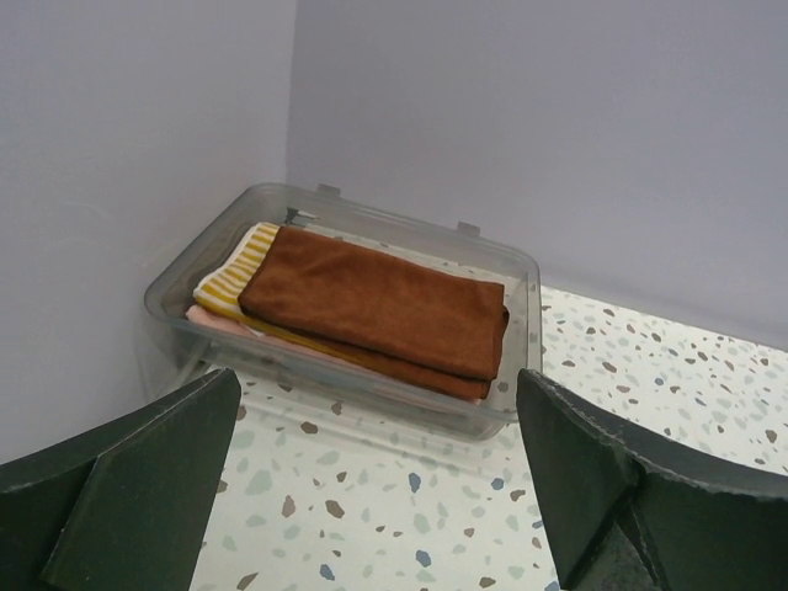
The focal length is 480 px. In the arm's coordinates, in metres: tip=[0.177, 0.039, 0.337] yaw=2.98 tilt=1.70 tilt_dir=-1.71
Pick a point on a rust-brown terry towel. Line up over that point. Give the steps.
Rust-brown terry towel: at (318, 286)
Going straight down, the gripper lands: below the image
Offset right in the image ≈ -0.041 m
Offset up in the image ≈ 0.344 m
Image right, in the arm's axes = (cos(yaw), sin(yaw)) = (cos(2.98), sin(2.98)) = (-0.987, 0.161)
Image up, in the arm's axes = (-sin(yaw), cos(yaw)) = (-0.161, -0.987)
Move = offset right · image right + offset up · image up = -0.041 · (-0.987, 0.161) + 0.344 · (-0.161, -0.987) = (-0.015, -0.346) m
Goal = tip + move = (0.177, 0.039) + (-0.015, -0.346) = (0.162, -0.307) m
Distance to move = √((-0.015)² + (-0.346)²) = 0.346 m
Lined up already (within 0.02 m)? 0.346 ≥ 0.02, so no
